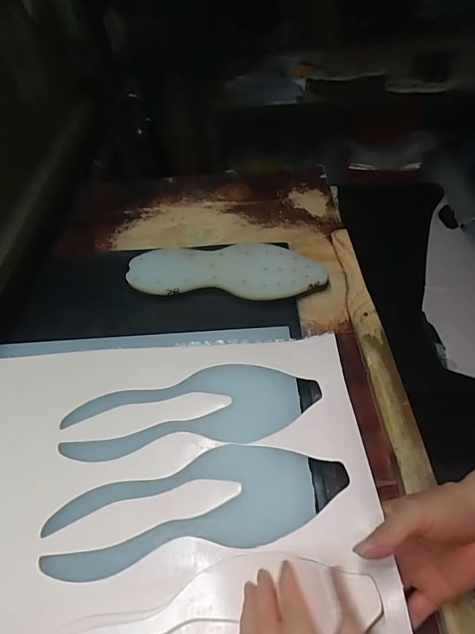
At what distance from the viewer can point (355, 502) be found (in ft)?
1.148

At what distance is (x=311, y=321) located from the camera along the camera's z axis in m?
0.551

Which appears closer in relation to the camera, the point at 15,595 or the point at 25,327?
the point at 15,595

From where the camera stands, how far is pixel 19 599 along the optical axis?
340mm

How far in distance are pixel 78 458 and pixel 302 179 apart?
1.994 feet

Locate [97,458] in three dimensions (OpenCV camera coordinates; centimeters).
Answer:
(-14.3, 14.5, 41.4)

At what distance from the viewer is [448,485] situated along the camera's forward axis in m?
0.326

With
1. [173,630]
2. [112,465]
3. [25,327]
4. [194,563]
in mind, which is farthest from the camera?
[25,327]

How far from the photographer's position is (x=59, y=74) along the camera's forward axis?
791mm

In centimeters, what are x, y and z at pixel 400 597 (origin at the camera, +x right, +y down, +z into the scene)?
(12.4, 21.3, 30.8)

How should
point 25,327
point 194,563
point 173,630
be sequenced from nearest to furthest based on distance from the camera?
1. point 173,630
2. point 194,563
3. point 25,327

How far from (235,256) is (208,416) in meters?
0.248

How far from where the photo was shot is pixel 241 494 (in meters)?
0.378

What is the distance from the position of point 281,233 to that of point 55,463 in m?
0.462

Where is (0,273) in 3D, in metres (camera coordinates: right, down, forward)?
(-0.312, -0.057, 0.533)

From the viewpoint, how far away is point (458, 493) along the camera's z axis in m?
0.316

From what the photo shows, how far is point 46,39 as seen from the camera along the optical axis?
2.426ft

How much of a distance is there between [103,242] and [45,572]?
1.573 feet

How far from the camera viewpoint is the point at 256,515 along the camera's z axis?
36.8 cm

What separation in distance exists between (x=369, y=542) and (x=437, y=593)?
0.081m

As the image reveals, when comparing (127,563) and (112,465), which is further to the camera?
(112,465)

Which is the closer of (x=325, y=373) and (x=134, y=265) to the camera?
(x=325, y=373)

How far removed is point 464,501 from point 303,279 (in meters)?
0.327
